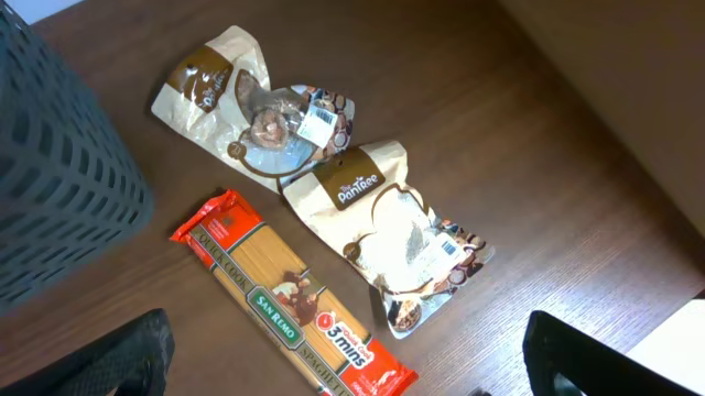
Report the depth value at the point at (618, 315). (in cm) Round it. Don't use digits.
forty-four centimetres
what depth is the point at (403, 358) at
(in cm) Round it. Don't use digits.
forty-two centimetres
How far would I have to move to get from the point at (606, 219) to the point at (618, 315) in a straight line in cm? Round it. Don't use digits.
twelve centimetres
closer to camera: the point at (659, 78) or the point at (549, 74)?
the point at (659, 78)
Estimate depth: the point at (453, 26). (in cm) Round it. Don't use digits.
fifty-three centimetres
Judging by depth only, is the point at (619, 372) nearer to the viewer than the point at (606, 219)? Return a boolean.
true
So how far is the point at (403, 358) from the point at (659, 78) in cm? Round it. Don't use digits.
forty-five centimetres
